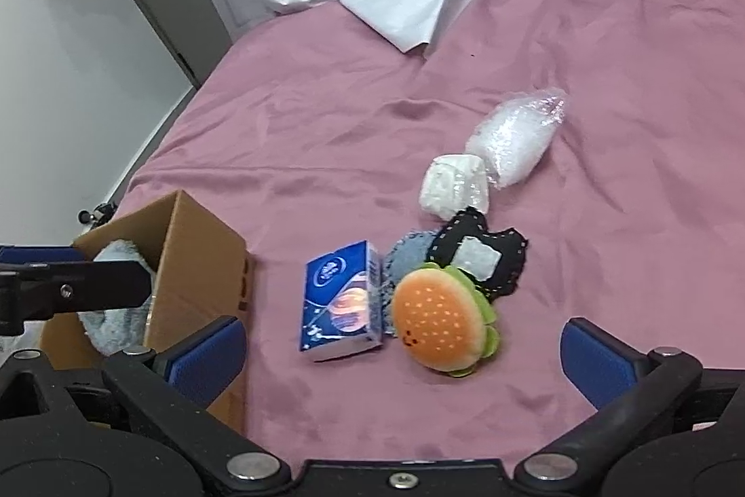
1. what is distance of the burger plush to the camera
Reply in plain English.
Roughly 26.5 centimeters.
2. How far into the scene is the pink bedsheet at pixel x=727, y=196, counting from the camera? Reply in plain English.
I'd estimate 28.3 centimeters.
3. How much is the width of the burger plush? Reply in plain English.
Just about 5.1 centimeters.
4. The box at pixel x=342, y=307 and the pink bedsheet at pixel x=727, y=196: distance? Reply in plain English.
Best guess: 26.2 centimeters.
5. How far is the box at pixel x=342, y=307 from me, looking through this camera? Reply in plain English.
31.7 centimeters or so.
